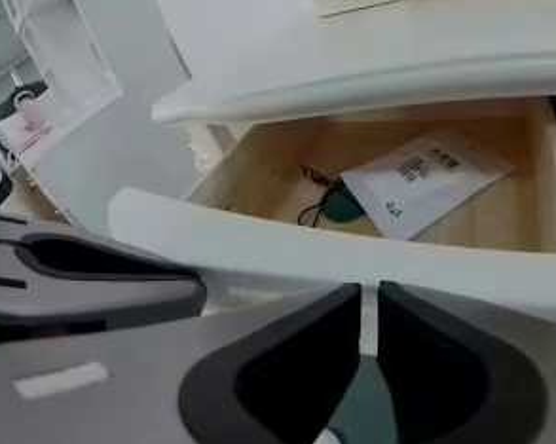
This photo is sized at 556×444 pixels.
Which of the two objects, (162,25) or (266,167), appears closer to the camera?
(266,167)

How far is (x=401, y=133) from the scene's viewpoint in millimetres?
316

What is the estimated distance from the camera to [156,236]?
0.201 meters

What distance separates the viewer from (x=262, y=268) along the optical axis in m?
0.150

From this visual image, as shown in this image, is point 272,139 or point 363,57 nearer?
point 363,57

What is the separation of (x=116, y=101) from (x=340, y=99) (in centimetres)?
89.2

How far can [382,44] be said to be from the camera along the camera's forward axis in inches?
8.09

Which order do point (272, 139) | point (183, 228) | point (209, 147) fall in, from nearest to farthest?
point (183, 228), point (272, 139), point (209, 147)

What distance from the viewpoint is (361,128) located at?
0.365 meters

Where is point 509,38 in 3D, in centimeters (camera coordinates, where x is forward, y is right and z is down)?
(12.2, 15.0, -11.8)

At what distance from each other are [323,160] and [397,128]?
0.105 meters

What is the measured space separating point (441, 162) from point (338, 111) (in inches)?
5.17

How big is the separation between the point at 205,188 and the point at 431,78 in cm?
23.0

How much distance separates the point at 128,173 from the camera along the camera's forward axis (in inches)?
36.47

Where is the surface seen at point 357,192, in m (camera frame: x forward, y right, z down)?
(0.278, 0.078, -0.028)

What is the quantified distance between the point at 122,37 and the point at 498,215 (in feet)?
3.512

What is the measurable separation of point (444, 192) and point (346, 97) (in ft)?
0.426

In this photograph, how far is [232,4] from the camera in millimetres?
651

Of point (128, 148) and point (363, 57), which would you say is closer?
point (363, 57)

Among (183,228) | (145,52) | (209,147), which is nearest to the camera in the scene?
(183,228)

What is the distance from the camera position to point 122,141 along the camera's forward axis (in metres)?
0.887

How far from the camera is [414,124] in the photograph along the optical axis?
315 mm

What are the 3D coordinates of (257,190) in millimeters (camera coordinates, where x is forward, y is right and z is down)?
(347, -25, -36)
